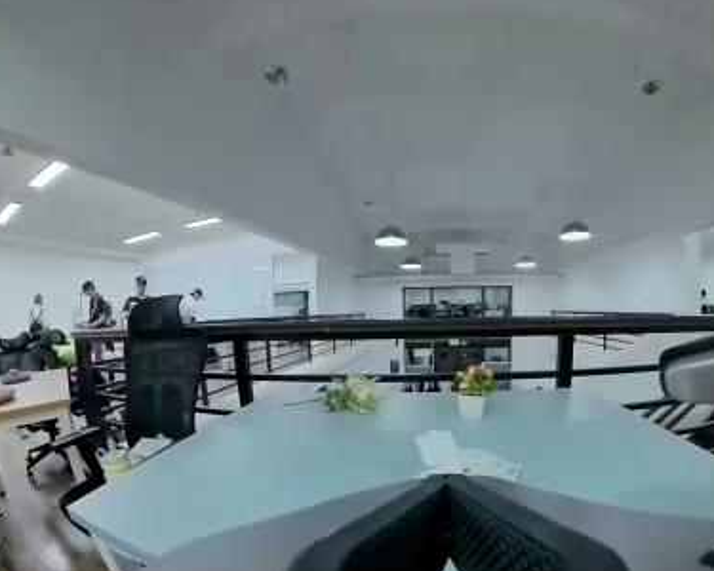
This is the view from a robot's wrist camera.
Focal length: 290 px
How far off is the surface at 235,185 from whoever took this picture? Estimated at 3.18 metres.
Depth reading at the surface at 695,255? That's 2.27 metres.
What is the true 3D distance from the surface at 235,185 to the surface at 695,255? 6.03 metres
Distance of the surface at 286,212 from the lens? The surface at 286,212 sits about 4.11 metres away.
